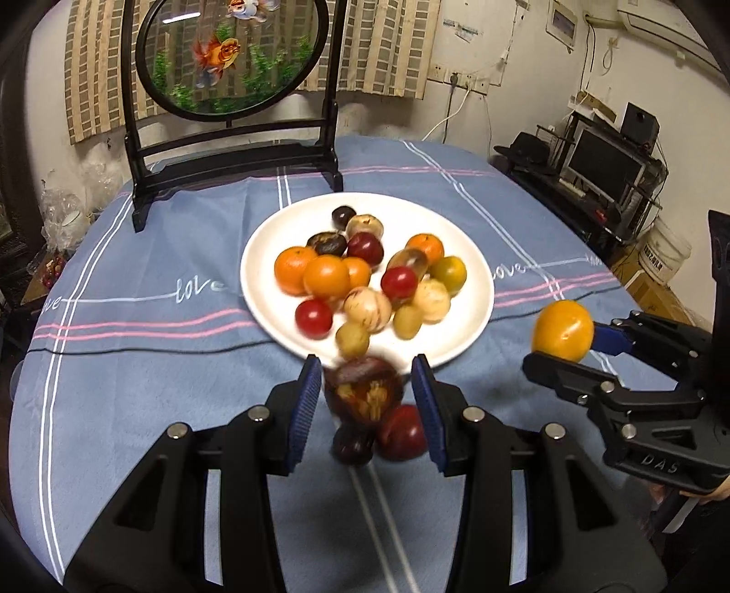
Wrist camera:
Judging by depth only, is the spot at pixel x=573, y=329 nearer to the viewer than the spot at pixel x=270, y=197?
Yes
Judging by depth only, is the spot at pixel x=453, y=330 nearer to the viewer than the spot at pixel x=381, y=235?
Yes
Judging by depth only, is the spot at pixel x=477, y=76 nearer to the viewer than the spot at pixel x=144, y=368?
No
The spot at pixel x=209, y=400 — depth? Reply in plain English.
Close to 18.2 cm.
